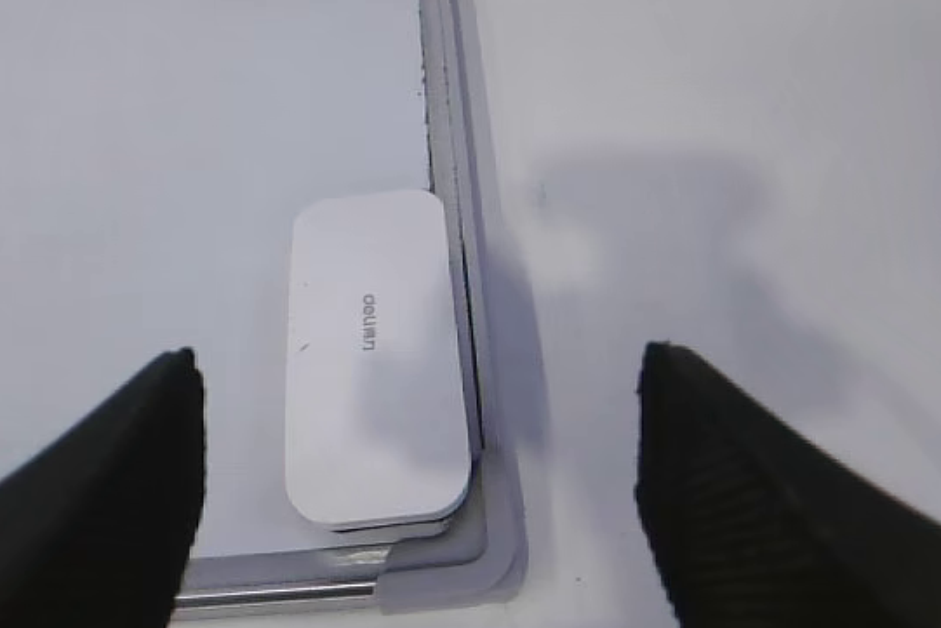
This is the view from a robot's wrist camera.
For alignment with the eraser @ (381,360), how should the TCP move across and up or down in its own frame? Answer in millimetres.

10mm to the left; 93mm down.

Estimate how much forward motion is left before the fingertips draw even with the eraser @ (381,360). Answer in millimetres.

150mm.

